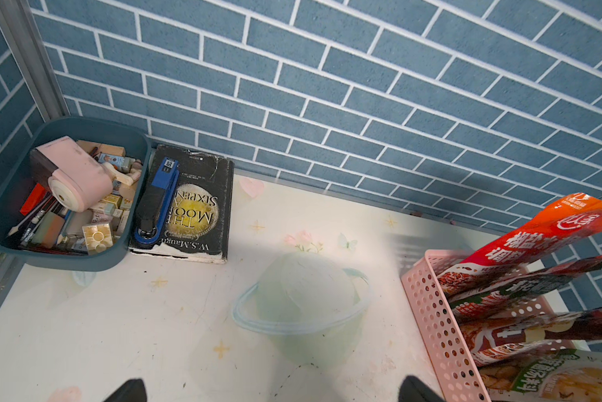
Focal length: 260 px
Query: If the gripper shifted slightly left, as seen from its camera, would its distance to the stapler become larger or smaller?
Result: smaller
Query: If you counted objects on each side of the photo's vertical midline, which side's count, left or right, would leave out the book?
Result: right
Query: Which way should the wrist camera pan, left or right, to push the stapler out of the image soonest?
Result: right
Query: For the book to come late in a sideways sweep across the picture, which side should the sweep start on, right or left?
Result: right
